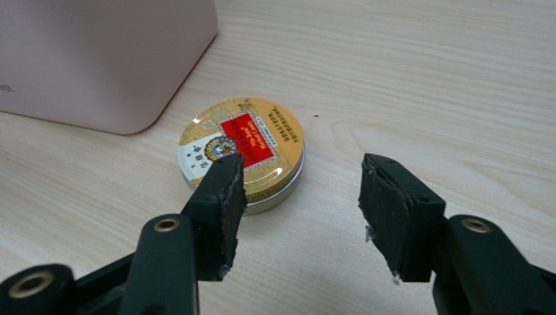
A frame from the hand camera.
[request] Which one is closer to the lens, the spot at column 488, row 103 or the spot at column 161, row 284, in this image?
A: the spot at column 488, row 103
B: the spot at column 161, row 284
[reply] B
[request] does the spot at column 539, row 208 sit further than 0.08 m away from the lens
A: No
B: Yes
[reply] B
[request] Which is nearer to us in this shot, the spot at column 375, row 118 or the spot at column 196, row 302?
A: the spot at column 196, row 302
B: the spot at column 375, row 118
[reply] A
